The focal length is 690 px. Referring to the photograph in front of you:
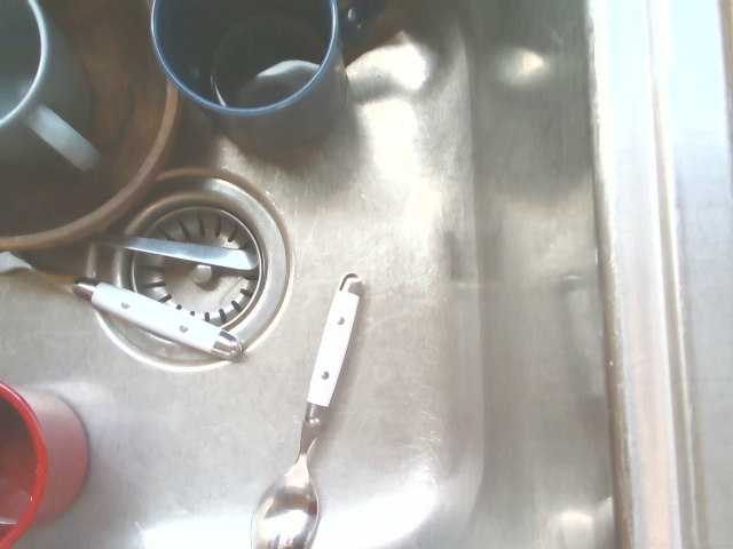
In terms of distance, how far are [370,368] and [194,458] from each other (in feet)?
0.40

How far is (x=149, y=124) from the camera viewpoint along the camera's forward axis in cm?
40.3

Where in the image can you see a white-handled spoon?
[321, 390]

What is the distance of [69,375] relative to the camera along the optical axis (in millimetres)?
436

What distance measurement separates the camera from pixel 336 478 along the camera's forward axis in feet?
1.42

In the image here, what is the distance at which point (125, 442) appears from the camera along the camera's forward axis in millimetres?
433

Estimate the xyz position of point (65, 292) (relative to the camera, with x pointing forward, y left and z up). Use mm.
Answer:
(439, 190, -15)

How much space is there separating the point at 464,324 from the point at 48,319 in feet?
0.85

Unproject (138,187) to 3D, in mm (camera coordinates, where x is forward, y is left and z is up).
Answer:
(371, 122, 43)

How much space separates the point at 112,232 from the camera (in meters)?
0.44

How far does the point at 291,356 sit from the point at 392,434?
0.263 feet

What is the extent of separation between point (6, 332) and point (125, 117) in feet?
0.52

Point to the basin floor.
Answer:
(494, 287)

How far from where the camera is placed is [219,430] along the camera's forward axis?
433mm

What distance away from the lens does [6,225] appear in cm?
40.4

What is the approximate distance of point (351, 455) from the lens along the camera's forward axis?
1.433 feet
